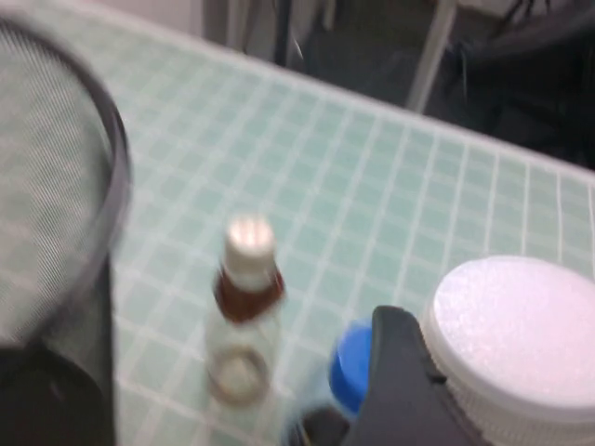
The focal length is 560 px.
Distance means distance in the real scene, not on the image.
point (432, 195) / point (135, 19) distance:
0.456 meters
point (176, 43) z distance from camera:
0.732 meters
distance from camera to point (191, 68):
0.699 meters
